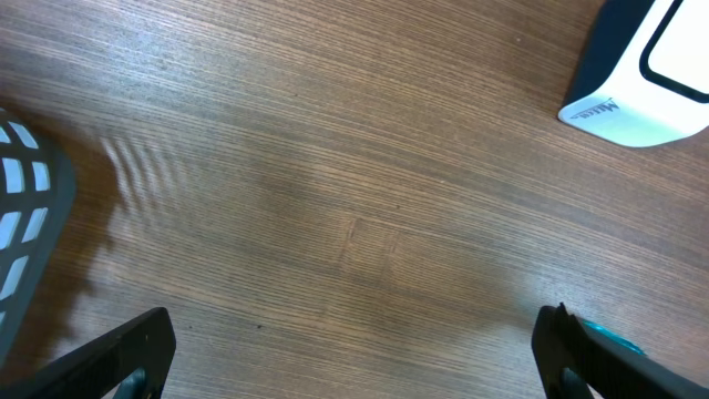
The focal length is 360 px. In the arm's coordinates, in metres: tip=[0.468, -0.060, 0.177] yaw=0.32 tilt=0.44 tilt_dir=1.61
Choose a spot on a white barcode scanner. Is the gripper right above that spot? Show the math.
White barcode scanner: pixel (636, 101)
Where the gripper would land: (321, 235)
Offset right in the image: about 0.214 m
Offset up in the image: about 0.099 m
Image right, in the arm's axes = (cos(yaw), sin(yaw)) = (cos(0.32), sin(0.32)) = (0.949, 0.315)
Image up, in the arm's axes = (-sin(yaw), cos(yaw)) = (-0.315, 0.949)
Move = offset right * image right + offset up * image up = 0.214 * (0.949, 0.315) + 0.099 * (-0.315, 0.949) = (0.172, 0.161) m
Goal = tip + move = (0.468, -0.060) + (0.172, 0.161) = (0.640, 0.101) m
Length of the move = sqrt(0.172^2 + 0.161^2) = 0.236 m
Lined up (within 0.02 m)? 0.236 >= 0.02, so no
